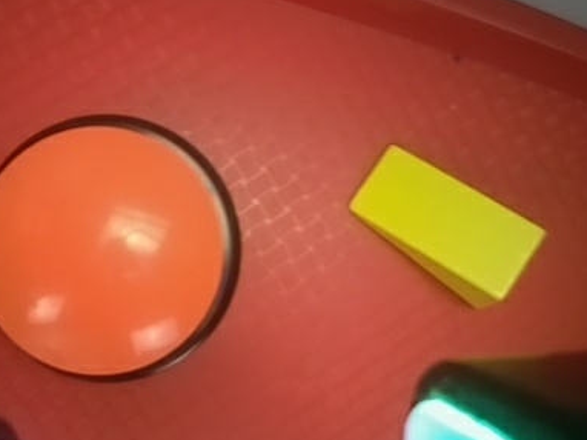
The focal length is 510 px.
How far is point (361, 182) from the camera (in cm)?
18.8
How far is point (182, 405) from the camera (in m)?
0.182
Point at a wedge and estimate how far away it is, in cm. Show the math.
Location: (451, 222)
Endpoints: (369, 175), (520, 276)
Apparent size = √((520 - 369)² + (276 - 175)²) = 182 px
Real size ≈ 6.3 cm
Depth = focal length × real size / apparent size = 510 × 6.3 / 182 = 17.7 cm
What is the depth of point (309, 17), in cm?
18.4
